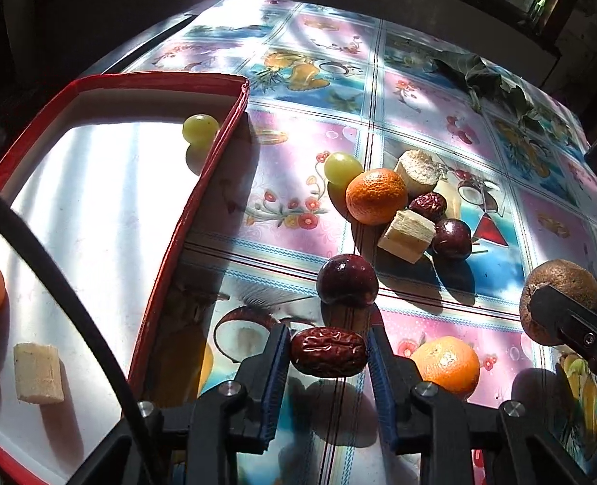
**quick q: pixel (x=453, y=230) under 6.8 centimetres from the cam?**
No

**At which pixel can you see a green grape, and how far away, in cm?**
(x=200, y=128), 18.7 centimetres

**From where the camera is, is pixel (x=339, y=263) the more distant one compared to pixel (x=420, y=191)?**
No

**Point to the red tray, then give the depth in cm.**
(x=197, y=200), 14.8 centimetres

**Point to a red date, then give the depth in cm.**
(x=328, y=352), 10.7 centimetres

